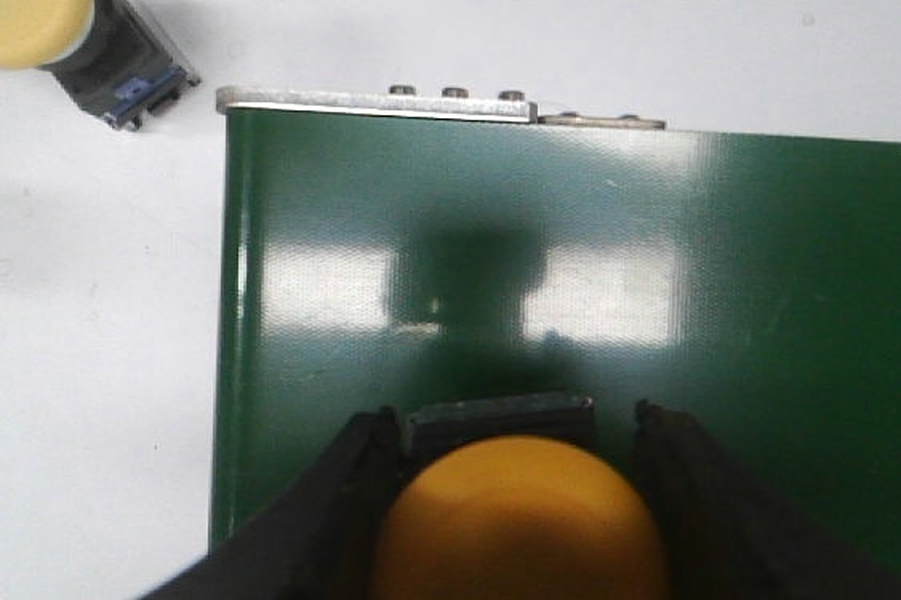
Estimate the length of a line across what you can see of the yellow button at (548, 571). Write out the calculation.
Physical span ~ 3.8 cm
Opposite edges: (375, 571), (666, 571)
Span in the image = 666 - 375 = 291 px
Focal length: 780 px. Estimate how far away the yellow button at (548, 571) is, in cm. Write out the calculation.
Depth = focal length * physical span / span in the image = 780 * 3.8 / 291 = 10.2 cm
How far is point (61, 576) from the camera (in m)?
0.26
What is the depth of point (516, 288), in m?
0.20
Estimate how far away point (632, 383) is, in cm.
20.0
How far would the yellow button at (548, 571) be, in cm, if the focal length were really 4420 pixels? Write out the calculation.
Depth = focal length * physical span / span in the image = 4420 * 3.8 / 291 = 57.7 cm
